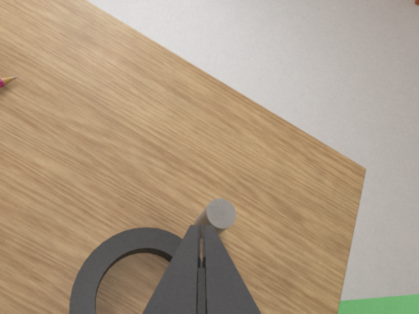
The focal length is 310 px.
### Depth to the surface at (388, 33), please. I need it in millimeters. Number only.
2098

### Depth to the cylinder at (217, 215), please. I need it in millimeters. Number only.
275

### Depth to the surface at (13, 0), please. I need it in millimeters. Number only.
374

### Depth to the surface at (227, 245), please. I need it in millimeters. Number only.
313

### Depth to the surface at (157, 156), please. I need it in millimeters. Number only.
336

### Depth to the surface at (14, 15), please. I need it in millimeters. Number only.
365

